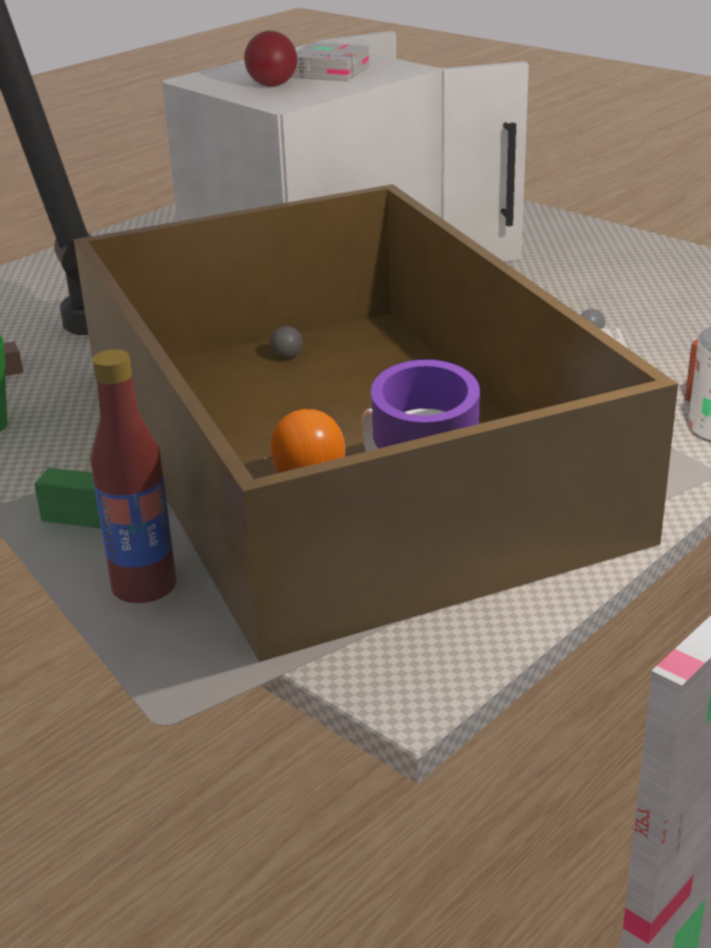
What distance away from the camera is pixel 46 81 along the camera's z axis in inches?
232.30

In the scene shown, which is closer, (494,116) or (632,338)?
(632,338)

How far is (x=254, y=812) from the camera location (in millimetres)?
2006

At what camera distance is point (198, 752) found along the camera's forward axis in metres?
2.12

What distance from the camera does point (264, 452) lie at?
4.501 feet

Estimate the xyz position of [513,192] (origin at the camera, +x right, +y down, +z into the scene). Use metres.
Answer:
(0.211, -0.377, 1.718)

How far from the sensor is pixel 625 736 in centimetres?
212.3

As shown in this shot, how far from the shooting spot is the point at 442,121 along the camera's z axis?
66.65 inches

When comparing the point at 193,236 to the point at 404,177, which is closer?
the point at 193,236

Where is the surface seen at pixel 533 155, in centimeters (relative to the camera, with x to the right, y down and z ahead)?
(65.8, -117.5, 474.3)

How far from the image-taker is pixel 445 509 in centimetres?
108.1

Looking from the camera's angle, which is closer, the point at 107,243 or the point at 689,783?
the point at 689,783

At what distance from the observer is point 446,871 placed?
1894 mm

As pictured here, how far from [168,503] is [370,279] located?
1.578 ft

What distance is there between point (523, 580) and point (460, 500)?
123mm

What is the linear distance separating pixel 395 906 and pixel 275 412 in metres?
0.81

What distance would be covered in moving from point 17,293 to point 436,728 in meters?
1.04
